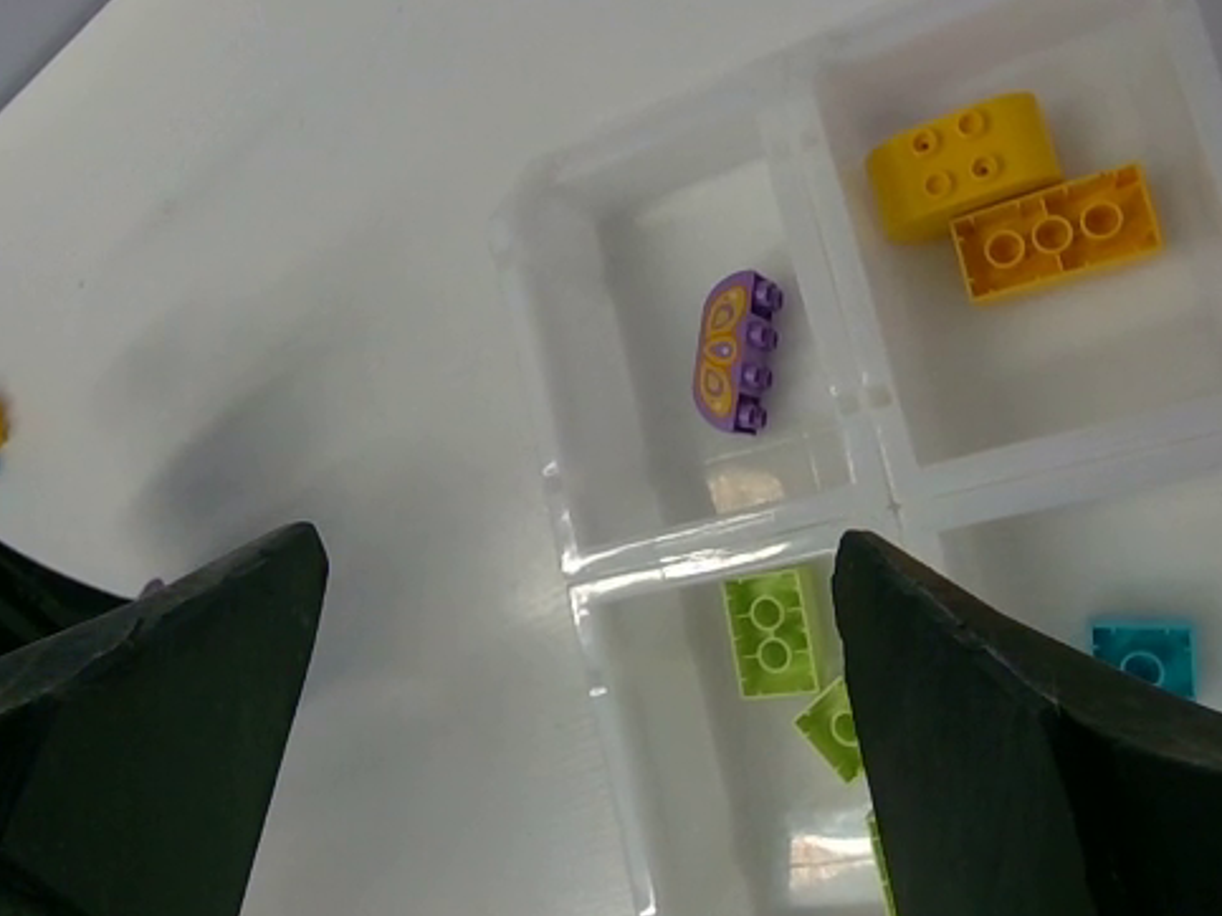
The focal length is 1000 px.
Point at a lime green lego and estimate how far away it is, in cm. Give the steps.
Location: (772, 608)
Edges: (732, 639), (818, 629)
Size in pixels = sqrt((818 - 732)**2 + (639 - 629)**2) = 87 px
Actual size ~ 3.5 cm
Depth = focal length * actual size / size in pixels = 1000 * 3.5 / 87 = 40.2 cm
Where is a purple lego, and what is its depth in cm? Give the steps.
Location: (737, 337)
Edges: (724, 428), (749, 270)
Size in pixels = sqrt((749 - 724)**2 + (428 - 270)**2) = 160 px
Actual size ~ 6.1 cm
Depth = focal length * actual size / size in pixels = 1000 * 6.1 / 160 = 38.1 cm
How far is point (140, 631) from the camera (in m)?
0.101
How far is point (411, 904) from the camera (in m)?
0.471
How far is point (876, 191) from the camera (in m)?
0.364
